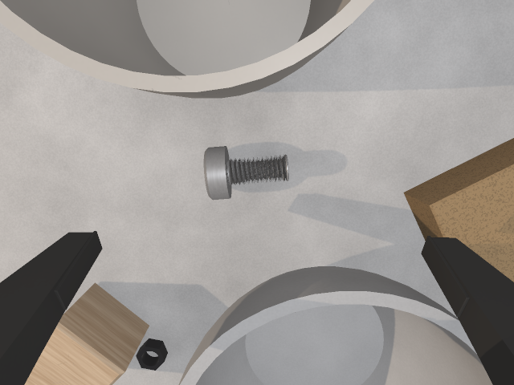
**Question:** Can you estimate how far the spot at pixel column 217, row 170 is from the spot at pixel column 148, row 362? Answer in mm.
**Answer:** 112 millimeters

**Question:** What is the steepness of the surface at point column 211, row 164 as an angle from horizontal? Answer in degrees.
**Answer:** 27°

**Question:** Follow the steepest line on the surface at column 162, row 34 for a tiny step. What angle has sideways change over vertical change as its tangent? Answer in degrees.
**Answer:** 90°

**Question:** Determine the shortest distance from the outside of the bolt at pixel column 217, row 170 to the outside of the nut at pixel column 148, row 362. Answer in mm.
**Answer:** 85 millimeters

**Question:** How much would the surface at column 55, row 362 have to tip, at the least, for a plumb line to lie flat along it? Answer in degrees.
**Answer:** 90°

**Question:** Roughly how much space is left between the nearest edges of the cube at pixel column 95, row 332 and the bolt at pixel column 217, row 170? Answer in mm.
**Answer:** 75 millimeters

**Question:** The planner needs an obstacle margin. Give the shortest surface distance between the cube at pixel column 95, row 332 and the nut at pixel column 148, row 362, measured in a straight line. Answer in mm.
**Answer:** 5 millimeters

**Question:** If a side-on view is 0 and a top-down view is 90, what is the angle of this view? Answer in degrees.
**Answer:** 78°

